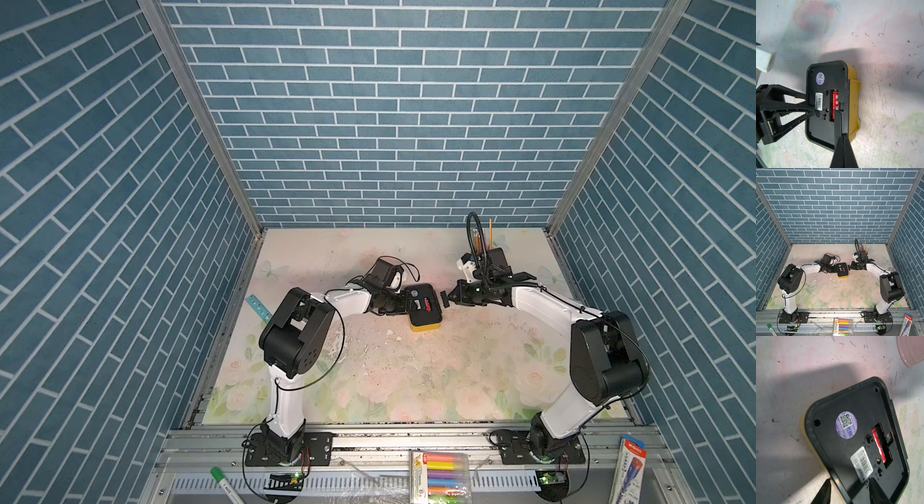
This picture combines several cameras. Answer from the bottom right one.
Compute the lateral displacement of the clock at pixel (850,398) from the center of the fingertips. Probably 0.1cm to the left.
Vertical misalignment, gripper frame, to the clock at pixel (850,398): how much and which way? It's 6.8cm up.
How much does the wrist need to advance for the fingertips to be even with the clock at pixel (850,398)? 3.1cm along the approach axis.
